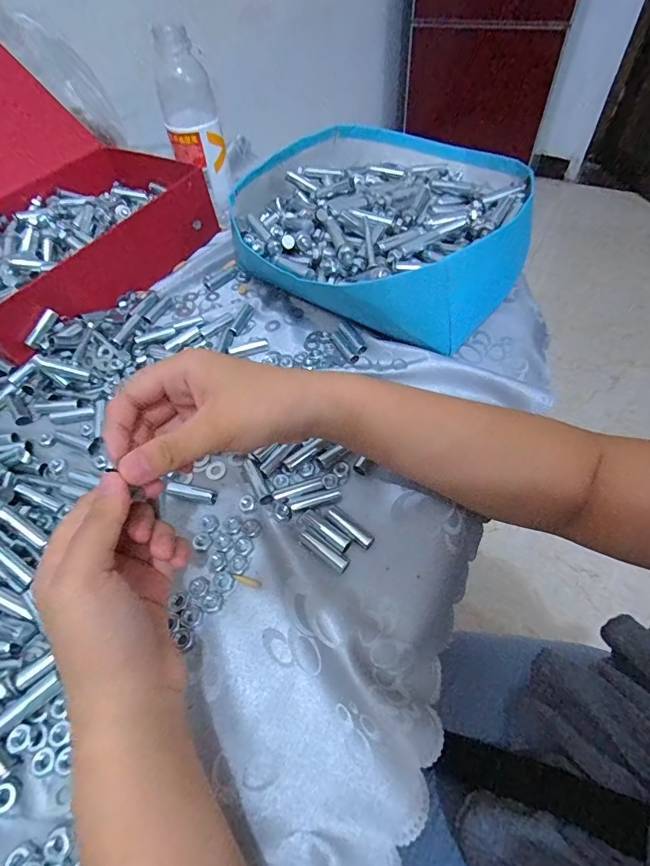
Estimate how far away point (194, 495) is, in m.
0.319
